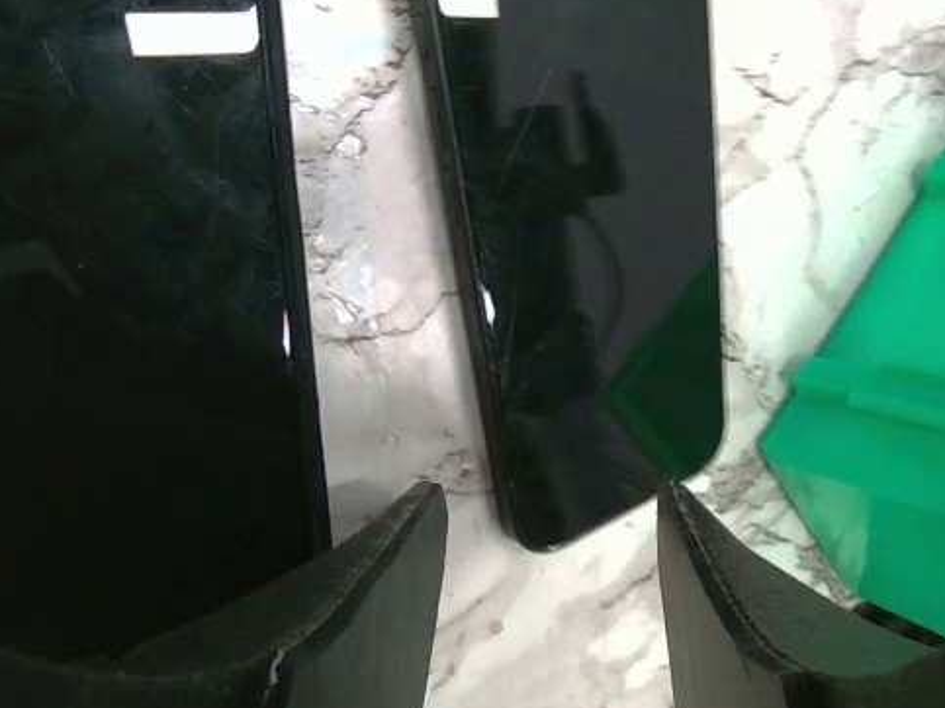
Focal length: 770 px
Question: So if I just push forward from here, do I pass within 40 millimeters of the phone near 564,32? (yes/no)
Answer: No.

